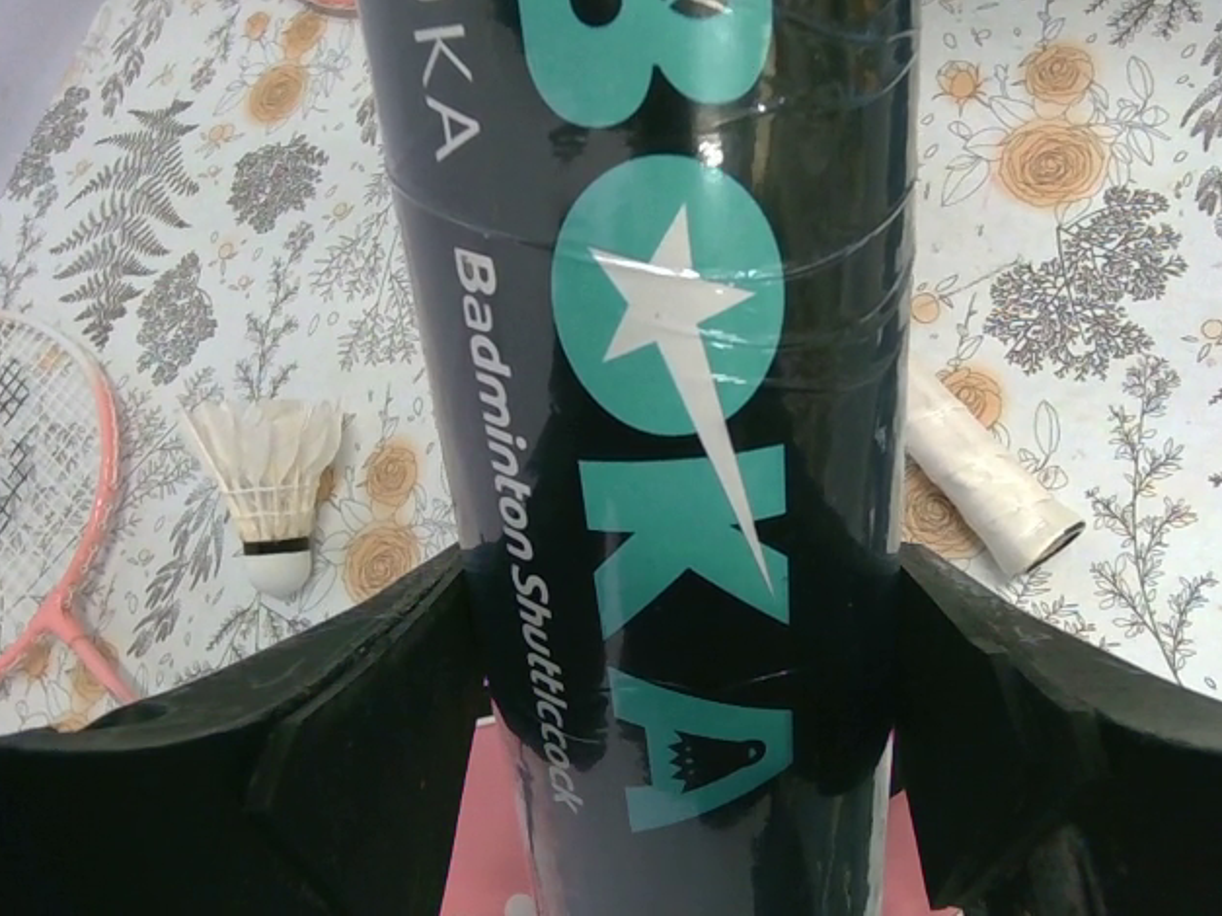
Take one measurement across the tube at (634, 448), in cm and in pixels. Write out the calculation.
Actual size ≈ 5.7 cm
Endpoints: (443, 448), (901, 448)
Apparent size = 901 - 443 = 458 px
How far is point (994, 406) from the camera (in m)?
0.31
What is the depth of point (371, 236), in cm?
42.0
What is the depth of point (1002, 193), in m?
0.34
